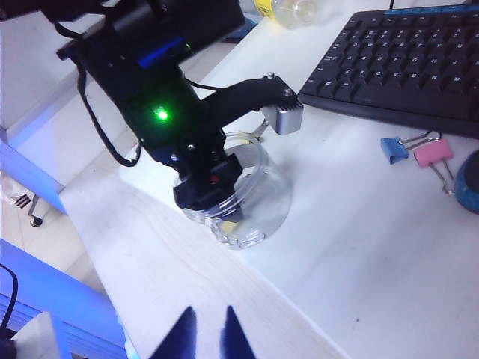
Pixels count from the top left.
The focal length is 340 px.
(1) If the camera turned toward the mouse and badly overshot, from which edge of the view would the mouse leave, left or right? Answer in JSON.
Solution: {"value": "left"}
(2) Which side edge of the image, right or left, would the pink clip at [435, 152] reach first if pushed sideways along the shortest route out? Answer in JSON.
Solution: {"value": "right"}
